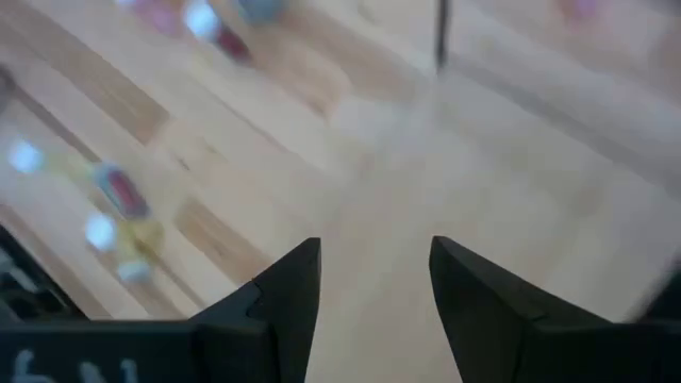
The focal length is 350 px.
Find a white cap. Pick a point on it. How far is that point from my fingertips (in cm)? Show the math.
Where the fingertips would meet: pixel (378, 253), depth ≈ 10.9 cm
White cap: pixel (100, 229), depth ≈ 29.7 cm
Forward = object depth - fingertip depth = 29.7 - 10.9 = 18.8 cm
Right of the fingertips ≈ -22.1 cm
Down from the fingertips ≈ 1.2 cm
Distance = √(forward² + right² + down²) = √(18.8² + (-22.1)² + 1.2²) = 29.0 cm
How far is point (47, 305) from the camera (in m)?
0.35
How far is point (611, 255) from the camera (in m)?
0.23
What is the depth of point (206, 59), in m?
0.36
